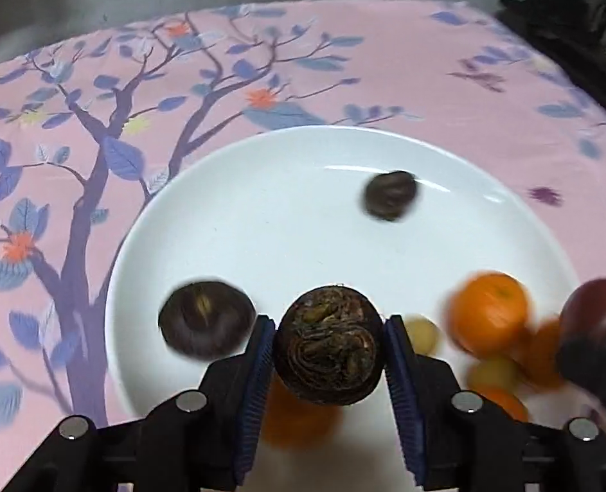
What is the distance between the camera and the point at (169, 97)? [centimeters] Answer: Close to 31.6 cm.
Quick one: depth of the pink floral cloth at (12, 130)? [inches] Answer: It's 11.1 in away.
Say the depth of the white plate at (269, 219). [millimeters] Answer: The depth is 239 mm.
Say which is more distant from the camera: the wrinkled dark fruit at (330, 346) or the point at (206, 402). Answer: The wrinkled dark fruit at (330, 346) is further away.
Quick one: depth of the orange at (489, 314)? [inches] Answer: 6.8 in from the camera.
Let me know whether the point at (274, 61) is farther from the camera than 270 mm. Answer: Yes
